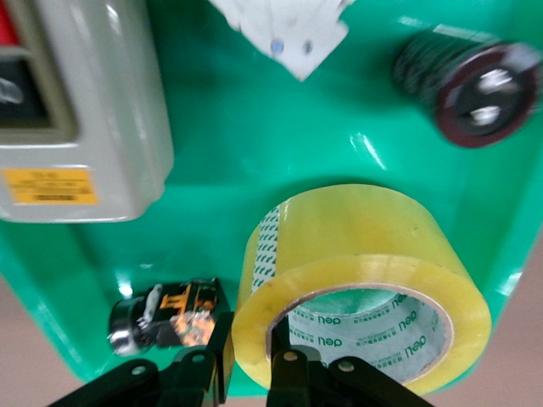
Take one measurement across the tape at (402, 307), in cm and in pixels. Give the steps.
Physical size ≈ 9.3 cm
Edges: (241, 282), (479, 293)
Size in pixels = √((479 − 241)² + (293 − 282)²) = 238 px
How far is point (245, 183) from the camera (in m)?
0.168
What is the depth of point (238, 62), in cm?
13.6
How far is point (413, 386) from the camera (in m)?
0.158
